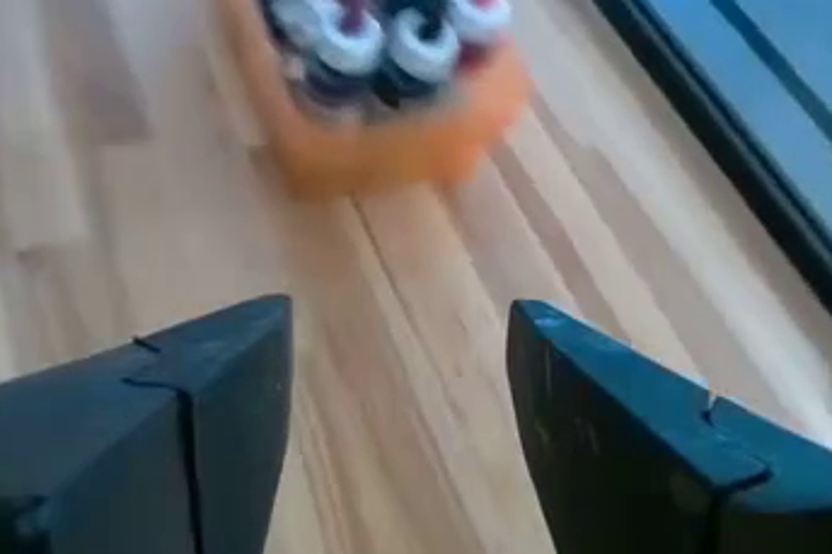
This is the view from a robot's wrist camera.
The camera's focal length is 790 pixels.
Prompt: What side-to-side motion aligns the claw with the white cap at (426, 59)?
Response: 2.9 cm to the right

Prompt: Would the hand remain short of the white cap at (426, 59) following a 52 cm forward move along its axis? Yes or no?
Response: No

